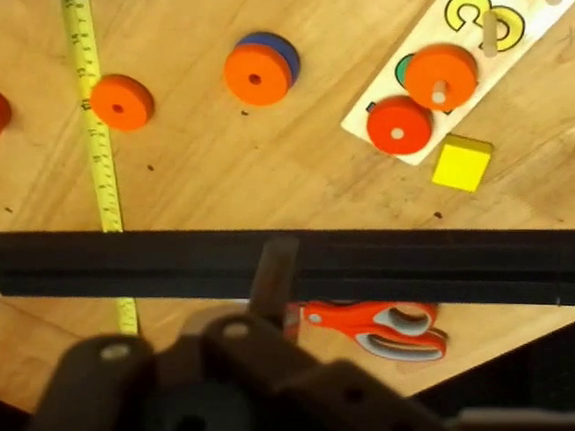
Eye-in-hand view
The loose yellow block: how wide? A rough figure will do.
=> 3 cm
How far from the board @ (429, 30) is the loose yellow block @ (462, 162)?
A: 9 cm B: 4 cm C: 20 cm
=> A: 9 cm
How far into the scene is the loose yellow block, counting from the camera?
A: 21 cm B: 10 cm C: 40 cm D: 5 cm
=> C: 40 cm
